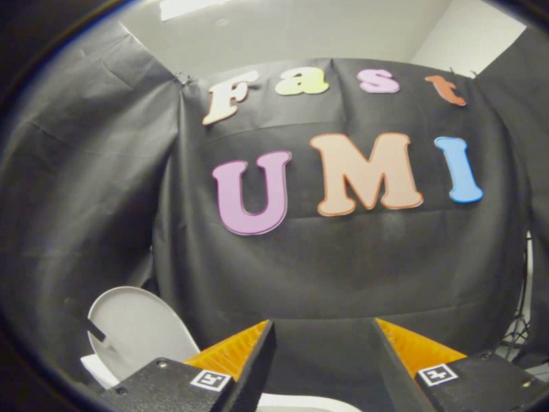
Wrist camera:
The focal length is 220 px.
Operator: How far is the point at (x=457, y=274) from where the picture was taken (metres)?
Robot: 0.469 m
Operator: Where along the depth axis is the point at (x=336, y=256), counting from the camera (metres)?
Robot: 0.603 m
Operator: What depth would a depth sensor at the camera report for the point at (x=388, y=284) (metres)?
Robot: 0.534 m
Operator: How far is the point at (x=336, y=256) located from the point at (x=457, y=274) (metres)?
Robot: 0.412 m
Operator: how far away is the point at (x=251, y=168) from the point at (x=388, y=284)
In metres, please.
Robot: 0.632 m
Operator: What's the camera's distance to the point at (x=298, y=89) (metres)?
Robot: 0.864 m
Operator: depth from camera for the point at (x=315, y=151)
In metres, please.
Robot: 0.724 m
